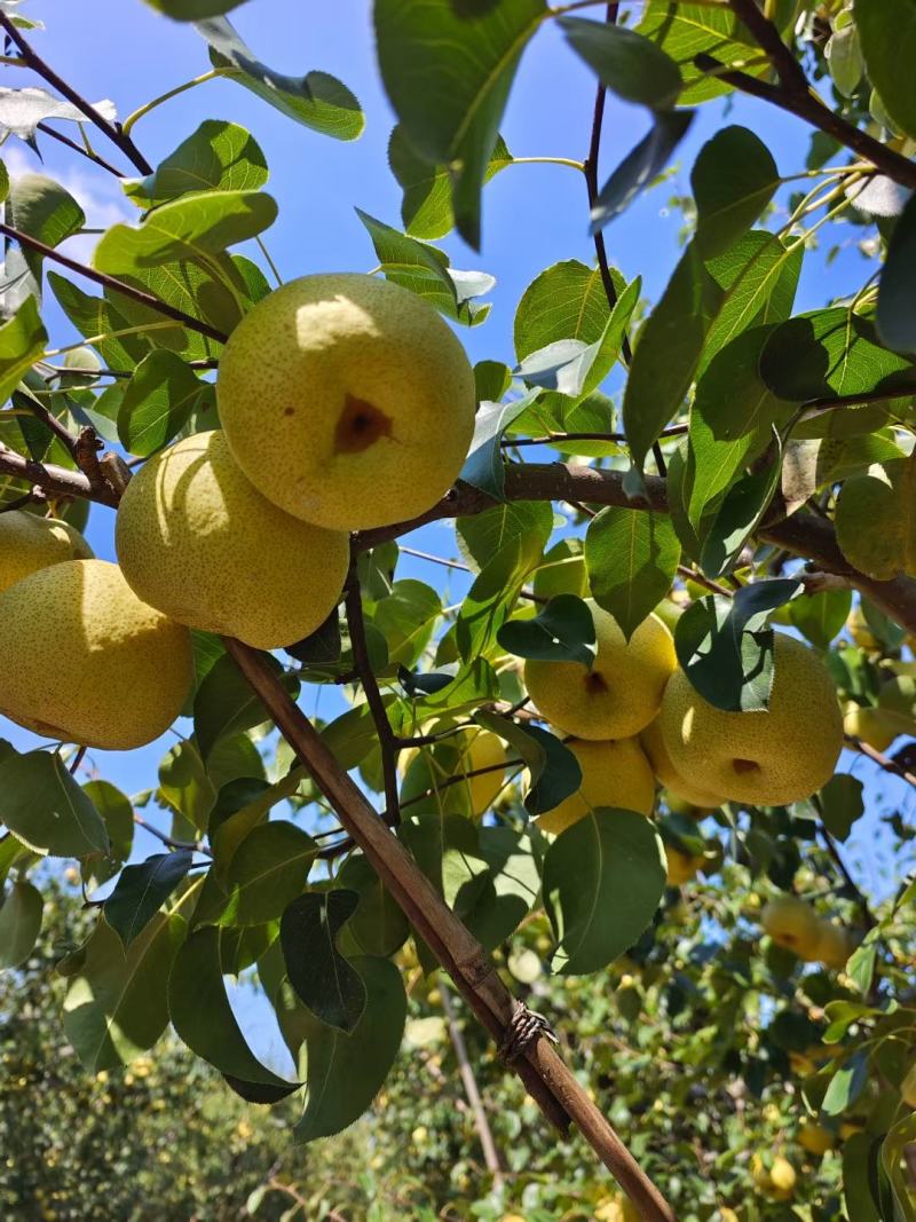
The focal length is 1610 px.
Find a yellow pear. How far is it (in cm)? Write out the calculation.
Position in the image: (348, 401)
Endpoints: (245, 315), (449, 487)
Size in the image = √((449 − 245)² + (487 − 315)²) = 267 px
True size ≈ 8.4 cm
Depth = focal length × true size / size in the image = 1610 × 8.4 / 267 = 50.7 cm
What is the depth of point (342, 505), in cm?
52.0
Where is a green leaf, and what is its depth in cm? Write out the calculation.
Position in the image: (670, 353)
Endpoints: (633, 460), (699, 255)
Size in the image = √((699 − 633)² + (460 − 255)²) = 215 px
True size ≈ 6.4 cm
Depth = focal length × true size / size in the image = 1610 × 6.4 / 215 = 47.9 cm
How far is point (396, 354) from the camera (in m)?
0.503
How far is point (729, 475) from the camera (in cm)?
59.0
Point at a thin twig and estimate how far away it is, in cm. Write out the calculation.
Position in the image: (372, 700)
Endpoints: (353, 564), (397, 822)
Size in the image = √((397 − 353)² + (822 − 564)²) = 262 px
True size ≈ 10.3 cm
Depth = focal length × true size / size in the image = 1610 × 10.3 / 262 = 63.3 cm
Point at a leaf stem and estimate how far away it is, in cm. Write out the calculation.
Position in the image: (168, 95)
Endpoints: (121, 125), (224, 69)
Size in the image = √((224 − 121)² + (125 − 69)²) = 117 px
True size ≈ 4.4 cm
Depth = focal length × true size / size in the image = 1610 × 4.4 / 117 = 60.5 cm
